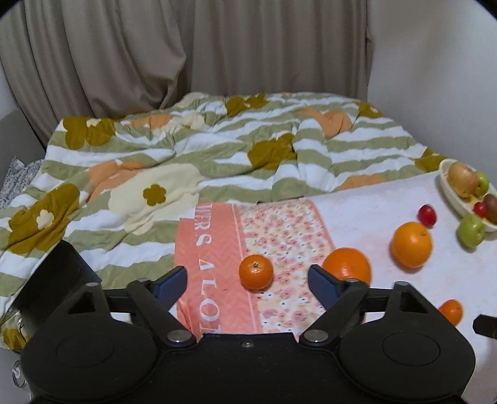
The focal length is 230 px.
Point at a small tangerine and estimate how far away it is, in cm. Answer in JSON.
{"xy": [256, 271], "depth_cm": 23.3}
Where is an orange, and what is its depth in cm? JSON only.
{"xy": [347, 267], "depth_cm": 21.0}
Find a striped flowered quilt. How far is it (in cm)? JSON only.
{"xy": [217, 149], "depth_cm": 75.5}
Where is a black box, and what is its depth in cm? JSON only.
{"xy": [52, 273], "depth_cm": 45.3}
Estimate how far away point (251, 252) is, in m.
0.28
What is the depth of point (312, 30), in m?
0.99
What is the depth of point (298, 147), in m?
0.69
